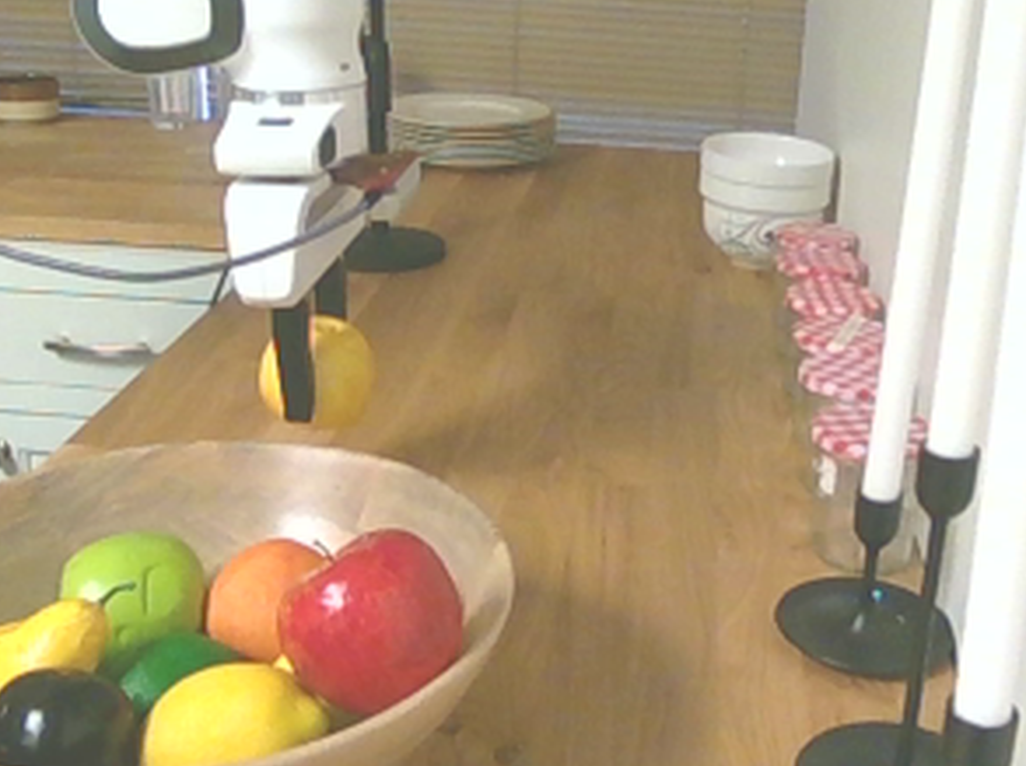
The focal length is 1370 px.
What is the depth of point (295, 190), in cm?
82.5
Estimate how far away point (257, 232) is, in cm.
82.5
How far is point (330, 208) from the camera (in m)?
0.916
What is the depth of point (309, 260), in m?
0.871
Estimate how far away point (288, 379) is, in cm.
91.1
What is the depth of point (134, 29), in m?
0.830
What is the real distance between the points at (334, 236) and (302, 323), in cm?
7.0
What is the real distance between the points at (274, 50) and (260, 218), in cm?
10.8
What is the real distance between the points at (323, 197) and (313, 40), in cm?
11.0
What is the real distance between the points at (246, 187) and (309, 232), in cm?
5.6
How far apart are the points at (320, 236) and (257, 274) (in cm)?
7.3
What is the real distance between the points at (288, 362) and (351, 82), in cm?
18.9
